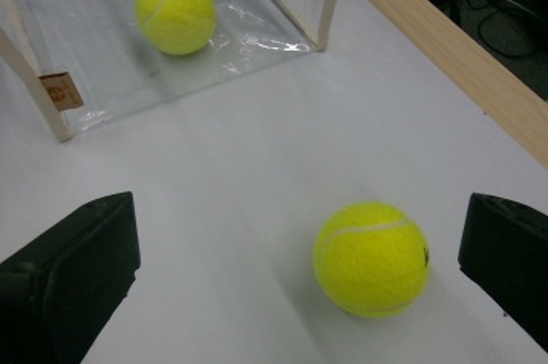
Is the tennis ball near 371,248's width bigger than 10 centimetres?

No

